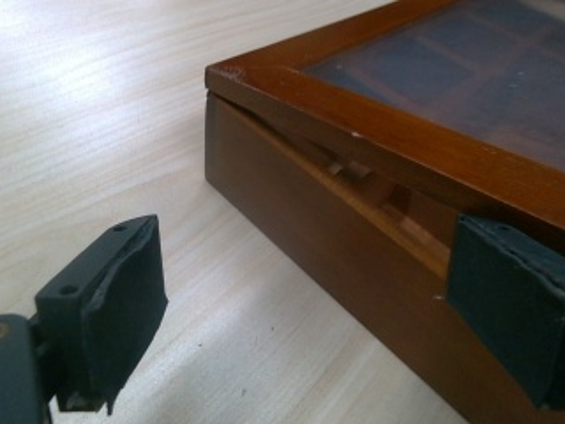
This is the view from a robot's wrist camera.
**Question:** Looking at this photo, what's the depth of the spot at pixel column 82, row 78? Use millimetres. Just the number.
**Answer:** 227

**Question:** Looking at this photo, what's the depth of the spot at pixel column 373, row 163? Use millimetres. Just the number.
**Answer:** 108

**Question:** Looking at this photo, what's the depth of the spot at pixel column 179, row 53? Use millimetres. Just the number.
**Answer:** 261

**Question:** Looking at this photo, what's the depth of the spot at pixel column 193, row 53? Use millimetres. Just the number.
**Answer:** 264

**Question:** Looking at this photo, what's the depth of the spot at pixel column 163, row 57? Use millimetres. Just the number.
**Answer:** 255

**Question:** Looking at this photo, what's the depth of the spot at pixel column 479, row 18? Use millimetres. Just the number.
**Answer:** 256

